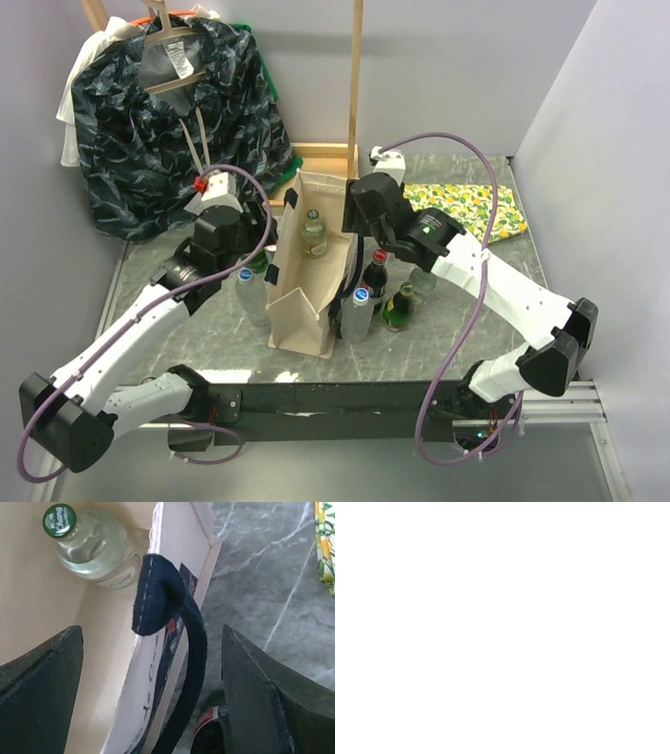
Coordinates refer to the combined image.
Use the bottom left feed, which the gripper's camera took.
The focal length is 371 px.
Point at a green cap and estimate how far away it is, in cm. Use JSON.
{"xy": [59, 520], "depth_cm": 27.4}
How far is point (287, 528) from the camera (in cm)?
41.1
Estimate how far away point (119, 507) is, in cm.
33.5
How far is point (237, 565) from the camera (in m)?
0.415
